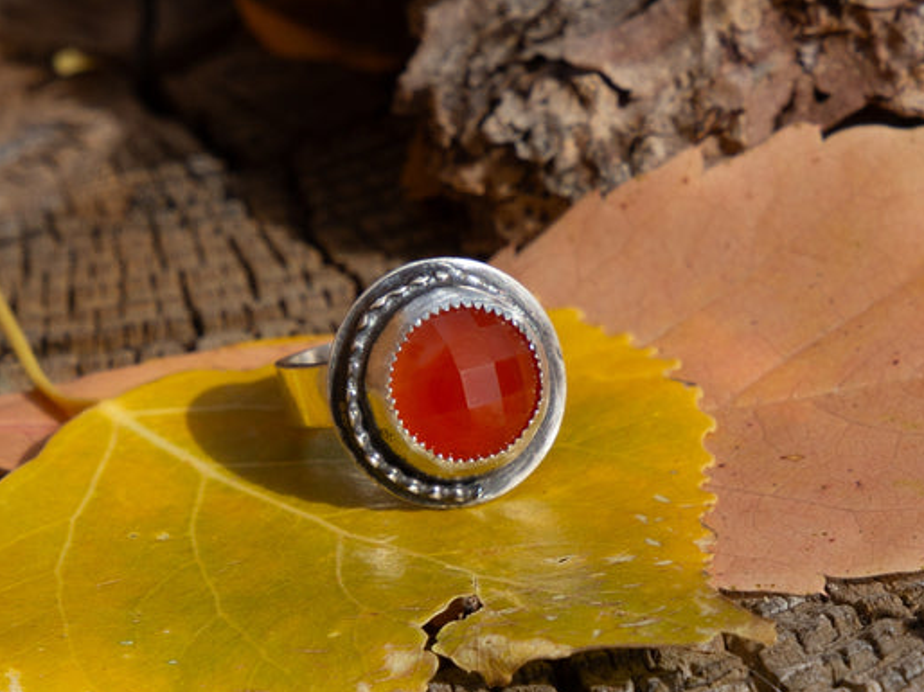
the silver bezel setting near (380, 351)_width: 16 mm
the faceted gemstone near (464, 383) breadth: 10 mm
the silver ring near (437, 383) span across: 18 mm
